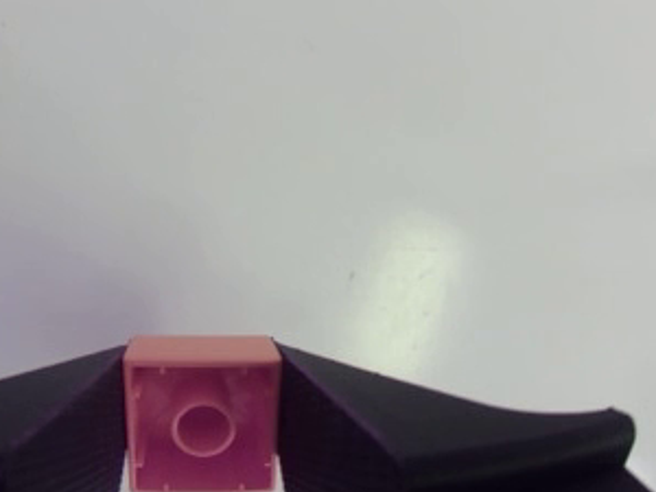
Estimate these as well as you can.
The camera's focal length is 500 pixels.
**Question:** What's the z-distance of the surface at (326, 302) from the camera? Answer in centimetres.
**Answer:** 17.0 cm

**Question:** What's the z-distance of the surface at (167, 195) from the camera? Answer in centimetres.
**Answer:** 15.3 cm

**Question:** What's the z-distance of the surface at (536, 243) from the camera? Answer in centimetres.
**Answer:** 19.9 cm

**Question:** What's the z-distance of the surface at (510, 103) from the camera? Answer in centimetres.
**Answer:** 19.5 cm

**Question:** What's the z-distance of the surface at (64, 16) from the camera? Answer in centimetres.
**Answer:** 14.0 cm

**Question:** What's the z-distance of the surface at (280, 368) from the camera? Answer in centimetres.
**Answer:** 9.3 cm

